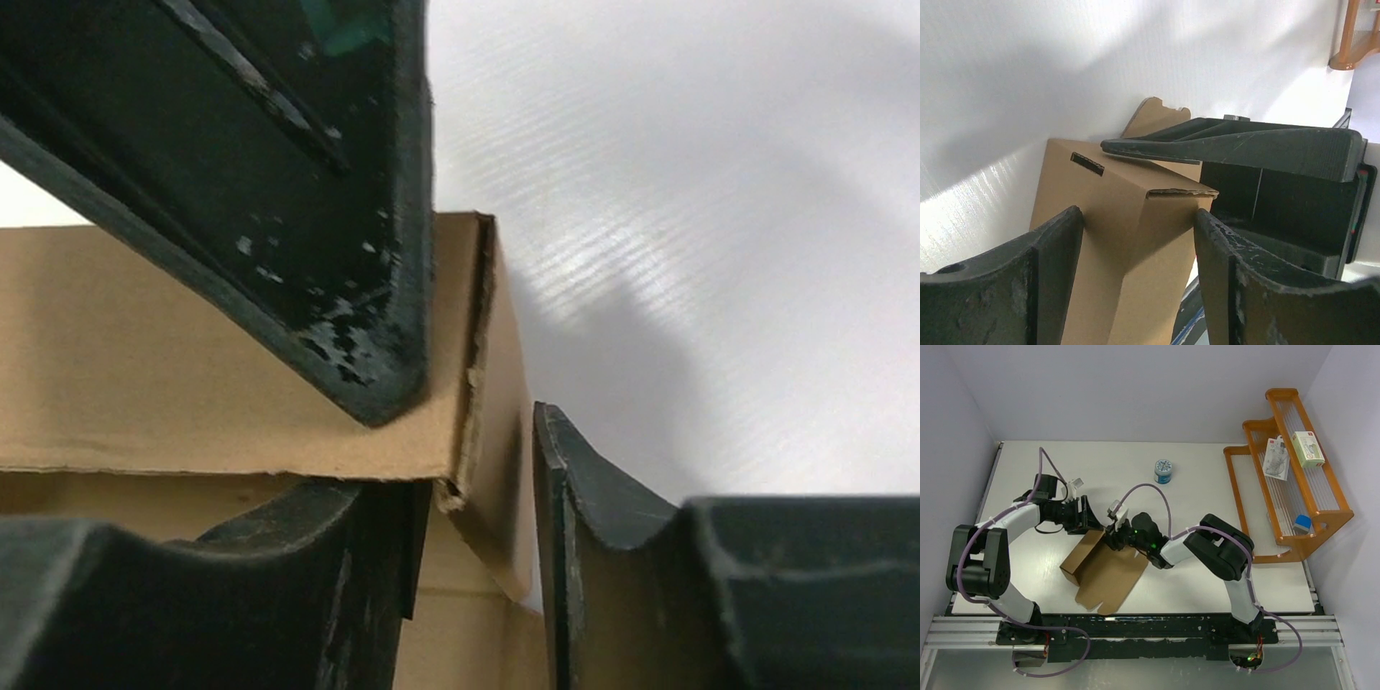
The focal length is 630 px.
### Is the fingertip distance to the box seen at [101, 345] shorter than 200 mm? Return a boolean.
True

